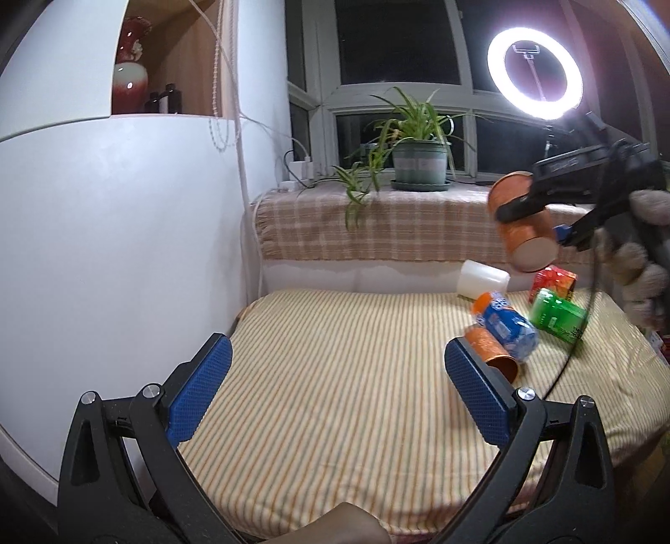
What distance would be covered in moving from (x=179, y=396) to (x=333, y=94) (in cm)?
129.2

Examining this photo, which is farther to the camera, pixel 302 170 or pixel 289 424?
pixel 302 170

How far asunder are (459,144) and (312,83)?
759 mm

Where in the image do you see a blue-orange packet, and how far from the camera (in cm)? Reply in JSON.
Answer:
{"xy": [505, 324], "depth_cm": 30.1}

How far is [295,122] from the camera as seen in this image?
976mm

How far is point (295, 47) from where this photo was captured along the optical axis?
87.8 centimetres

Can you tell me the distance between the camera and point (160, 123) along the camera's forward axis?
280 mm

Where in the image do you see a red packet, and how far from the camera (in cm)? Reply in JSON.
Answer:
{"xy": [553, 283], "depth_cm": 36.5}

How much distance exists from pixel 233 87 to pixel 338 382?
604 mm

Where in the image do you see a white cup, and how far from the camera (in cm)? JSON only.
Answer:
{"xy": [482, 280], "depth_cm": 42.3}

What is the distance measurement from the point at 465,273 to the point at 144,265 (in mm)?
540

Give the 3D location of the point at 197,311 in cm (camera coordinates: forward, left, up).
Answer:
(40.6, 24.5, -8.3)

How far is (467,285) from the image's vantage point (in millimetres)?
445

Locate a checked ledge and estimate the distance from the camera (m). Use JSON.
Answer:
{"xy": [377, 226], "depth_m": 0.503}

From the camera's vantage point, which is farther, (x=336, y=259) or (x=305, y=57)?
(x=305, y=57)

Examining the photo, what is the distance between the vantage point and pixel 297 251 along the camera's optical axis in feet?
1.839

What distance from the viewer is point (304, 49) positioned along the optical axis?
0.912m

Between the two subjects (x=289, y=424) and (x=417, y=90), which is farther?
(x=417, y=90)

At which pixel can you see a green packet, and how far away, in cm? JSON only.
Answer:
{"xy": [555, 316], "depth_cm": 31.1}

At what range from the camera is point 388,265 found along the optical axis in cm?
53.4

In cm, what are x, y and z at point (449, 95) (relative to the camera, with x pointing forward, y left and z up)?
(92.1, -52.6, 78.5)

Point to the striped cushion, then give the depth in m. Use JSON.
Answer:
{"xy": [335, 377], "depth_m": 0.328}

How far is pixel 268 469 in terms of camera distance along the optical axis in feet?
0.651
